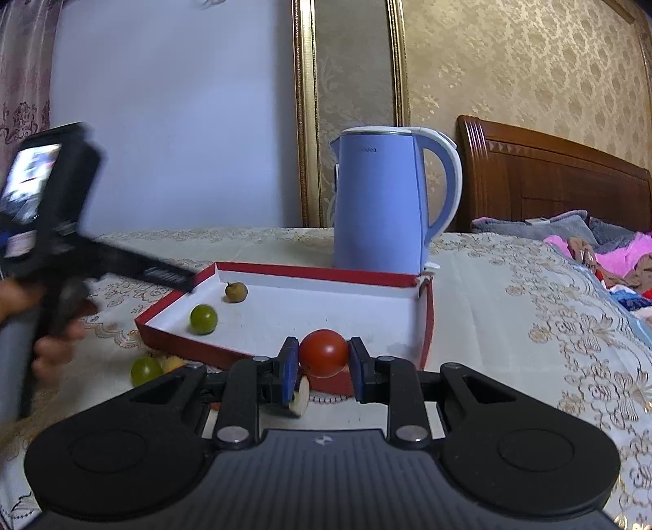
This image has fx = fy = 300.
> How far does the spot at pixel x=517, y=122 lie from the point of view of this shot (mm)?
1049 mm
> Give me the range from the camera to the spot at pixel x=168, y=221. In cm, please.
117.1 cm
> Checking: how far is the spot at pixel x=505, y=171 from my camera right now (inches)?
40.6 in
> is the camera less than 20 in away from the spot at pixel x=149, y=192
no
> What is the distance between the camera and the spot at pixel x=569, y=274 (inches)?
17.2 in
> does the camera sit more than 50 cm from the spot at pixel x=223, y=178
yes
